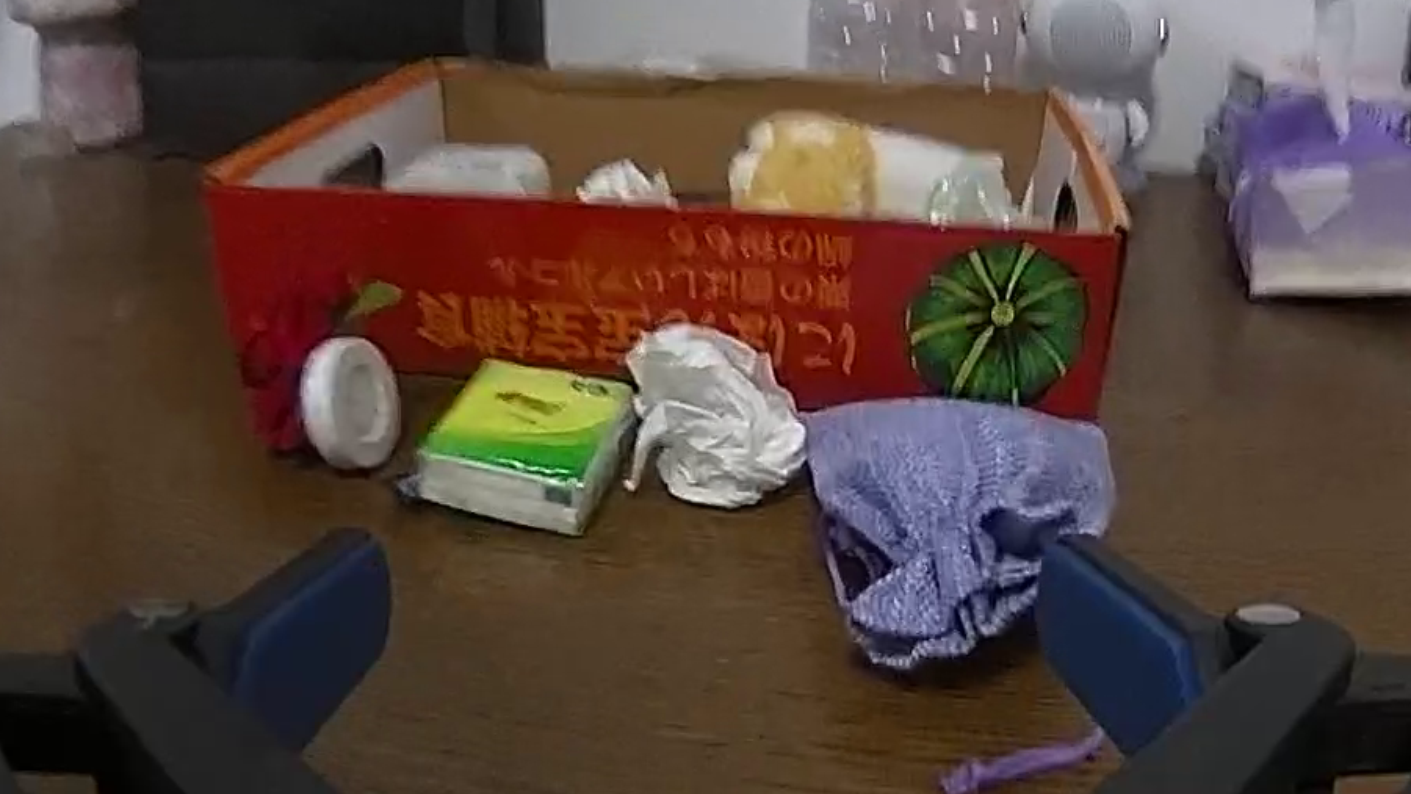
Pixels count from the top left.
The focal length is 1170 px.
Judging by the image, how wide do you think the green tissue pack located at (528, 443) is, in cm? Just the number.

5.6

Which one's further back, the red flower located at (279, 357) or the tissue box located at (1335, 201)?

tissue box

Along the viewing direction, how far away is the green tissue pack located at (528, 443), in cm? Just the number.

32.5

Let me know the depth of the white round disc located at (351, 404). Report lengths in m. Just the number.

0.345

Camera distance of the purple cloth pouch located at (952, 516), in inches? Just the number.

10.2

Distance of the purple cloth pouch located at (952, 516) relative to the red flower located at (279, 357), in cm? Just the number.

20.9

